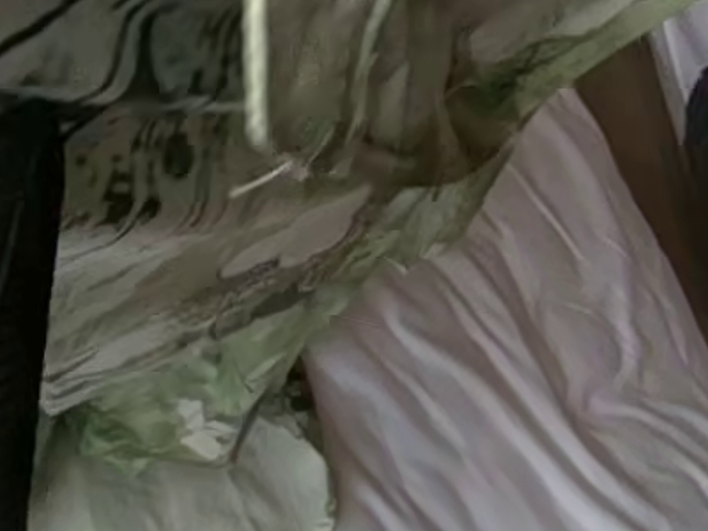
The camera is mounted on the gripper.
sensor-to-point at (x=443, y=443) distance	69 cm
camera depth of the point at (x=473, y=289)	75 cm
the point at (x=142, y=487) depth estimate	57 cm
the point at (x=123, y=482)–the point at (x=531, y=319) distance	32 cm
farther from lens, the point at (x=666, y=400) or the point at (x=123, y=482)	the point at (x=666, y=400)
true distance the point at (x=142, y=487) to the point at (x=666, y=400)	40 cm
the point at (x=675, y=491) to the point at (x=473, y=289) dist	19 cm
range to the point at (x=675, y=491)	78 cm
